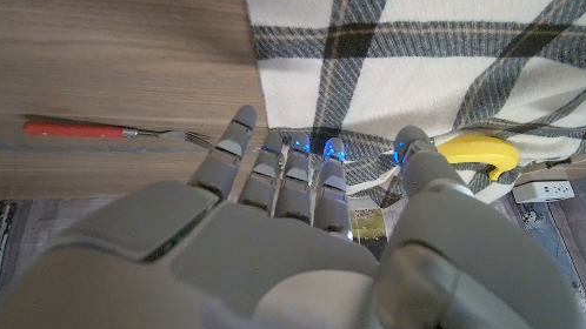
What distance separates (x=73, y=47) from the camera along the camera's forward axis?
0.22 metres

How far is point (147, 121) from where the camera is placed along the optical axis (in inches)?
12.91

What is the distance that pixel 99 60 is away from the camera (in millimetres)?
234

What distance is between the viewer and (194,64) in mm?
239

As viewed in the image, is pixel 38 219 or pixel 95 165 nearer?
pixel 95 165

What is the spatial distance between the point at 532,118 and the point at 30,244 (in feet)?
2.99

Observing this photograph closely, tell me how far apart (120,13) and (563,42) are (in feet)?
1.20

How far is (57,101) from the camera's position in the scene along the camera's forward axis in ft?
0.94

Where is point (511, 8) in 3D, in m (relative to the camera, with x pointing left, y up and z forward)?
(-0.167, 0.110, 0.180)

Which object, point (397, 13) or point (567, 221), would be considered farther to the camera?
point (567, 221)

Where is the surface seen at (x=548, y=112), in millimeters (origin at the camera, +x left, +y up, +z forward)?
(-333, 63, 304)

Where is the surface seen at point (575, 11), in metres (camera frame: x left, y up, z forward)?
(-0.225, 0.113, 0.181)

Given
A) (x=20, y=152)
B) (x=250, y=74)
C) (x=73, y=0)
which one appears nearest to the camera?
(x=73, y=0)

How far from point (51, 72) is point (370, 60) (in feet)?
0.91

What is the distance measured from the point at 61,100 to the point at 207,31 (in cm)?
18.4

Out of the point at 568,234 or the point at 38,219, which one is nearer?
the point at 38,219

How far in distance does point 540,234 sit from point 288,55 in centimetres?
94.0

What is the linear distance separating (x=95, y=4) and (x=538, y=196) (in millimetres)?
975

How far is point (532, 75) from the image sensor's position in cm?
23.7

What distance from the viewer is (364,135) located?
0.33 meters

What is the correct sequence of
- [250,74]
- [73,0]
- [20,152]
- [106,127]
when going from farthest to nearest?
[20,152]
[106,127]
[250,74]
[73,0]

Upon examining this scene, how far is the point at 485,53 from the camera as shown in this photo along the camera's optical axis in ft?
0.73

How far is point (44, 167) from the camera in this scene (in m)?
0.45
